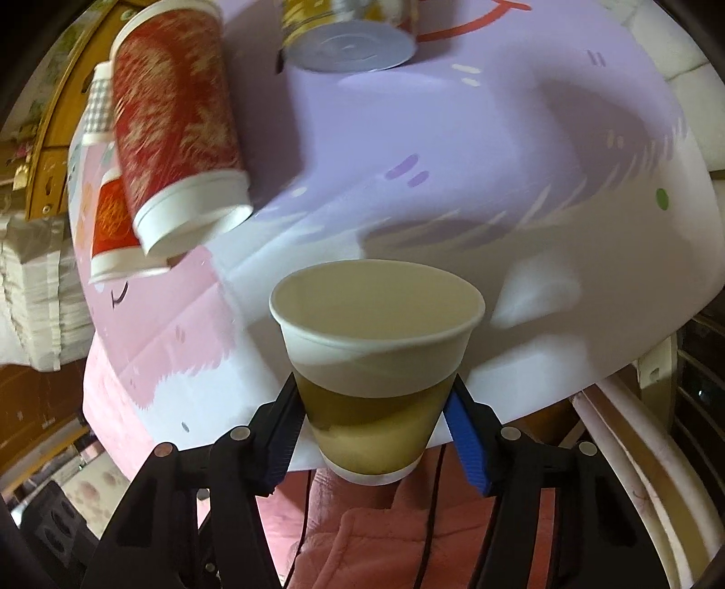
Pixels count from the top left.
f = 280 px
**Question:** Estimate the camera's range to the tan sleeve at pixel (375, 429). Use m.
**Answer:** 0.084

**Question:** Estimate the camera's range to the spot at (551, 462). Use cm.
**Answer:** 6.1

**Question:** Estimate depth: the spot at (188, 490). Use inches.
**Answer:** 2.2

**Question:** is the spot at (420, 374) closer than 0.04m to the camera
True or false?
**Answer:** False.

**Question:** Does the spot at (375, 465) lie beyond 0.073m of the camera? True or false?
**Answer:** True.

